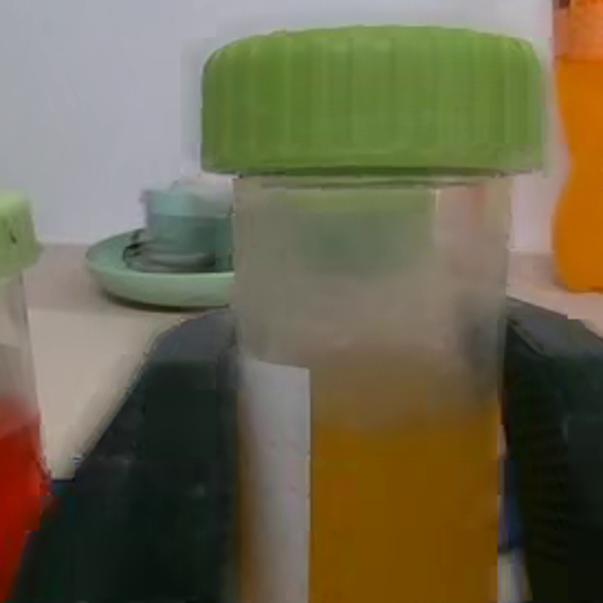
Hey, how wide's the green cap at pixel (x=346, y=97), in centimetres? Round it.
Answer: 1 centimetre
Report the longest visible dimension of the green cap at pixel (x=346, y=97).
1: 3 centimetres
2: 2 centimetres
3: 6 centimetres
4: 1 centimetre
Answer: 1: 3 centimetres
